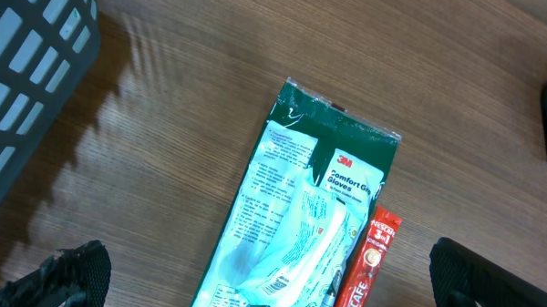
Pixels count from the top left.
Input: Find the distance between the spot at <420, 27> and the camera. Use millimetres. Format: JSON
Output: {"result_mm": 353}
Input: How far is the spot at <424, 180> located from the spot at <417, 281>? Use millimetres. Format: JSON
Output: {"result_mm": 109}
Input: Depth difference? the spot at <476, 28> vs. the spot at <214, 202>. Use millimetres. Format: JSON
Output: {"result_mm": 85}
